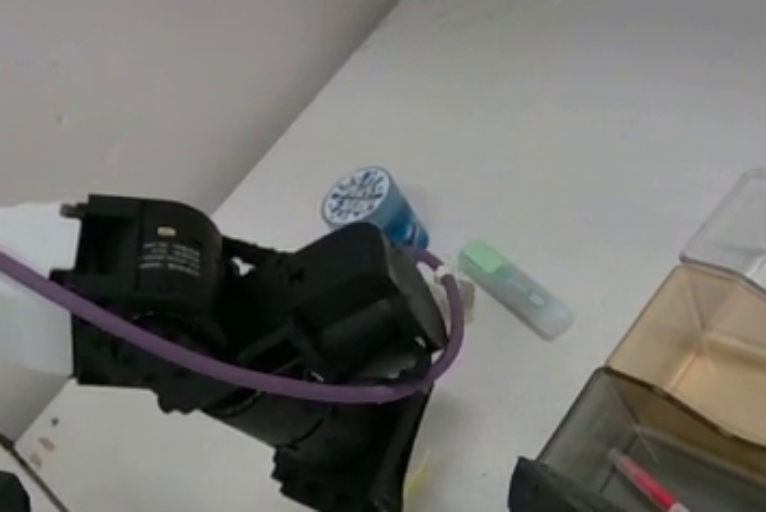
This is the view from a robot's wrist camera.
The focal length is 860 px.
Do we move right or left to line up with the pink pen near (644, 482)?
Right
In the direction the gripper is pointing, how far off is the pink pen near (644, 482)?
18.2 cm
